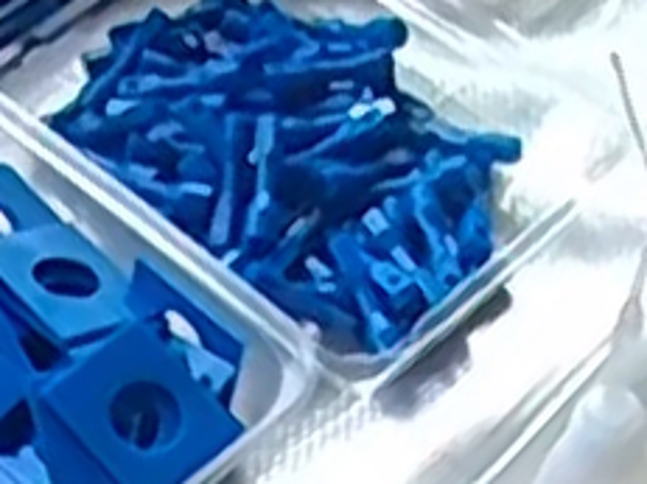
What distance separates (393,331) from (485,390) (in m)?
0.03

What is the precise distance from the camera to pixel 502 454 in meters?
0.44

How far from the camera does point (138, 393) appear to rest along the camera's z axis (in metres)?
0.42

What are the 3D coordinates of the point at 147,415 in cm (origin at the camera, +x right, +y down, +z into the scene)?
(-4.2, 4.2, 42.0)

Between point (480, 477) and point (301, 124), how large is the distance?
117 mm

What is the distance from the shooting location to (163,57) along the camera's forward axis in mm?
520

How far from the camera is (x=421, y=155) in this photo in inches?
19.87

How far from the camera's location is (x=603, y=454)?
14.70 inches

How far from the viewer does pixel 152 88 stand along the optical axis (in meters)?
0.51

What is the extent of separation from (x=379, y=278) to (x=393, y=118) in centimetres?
6.2

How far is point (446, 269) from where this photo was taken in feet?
1.54

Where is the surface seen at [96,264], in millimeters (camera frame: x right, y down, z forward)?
(-59, 6, 458)

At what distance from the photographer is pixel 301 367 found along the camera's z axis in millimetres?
420

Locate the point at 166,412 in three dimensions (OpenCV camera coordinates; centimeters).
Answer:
(-3.8, 4.1, 42.2)

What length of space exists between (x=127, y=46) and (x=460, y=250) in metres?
0.12

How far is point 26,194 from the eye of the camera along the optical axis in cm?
47.7
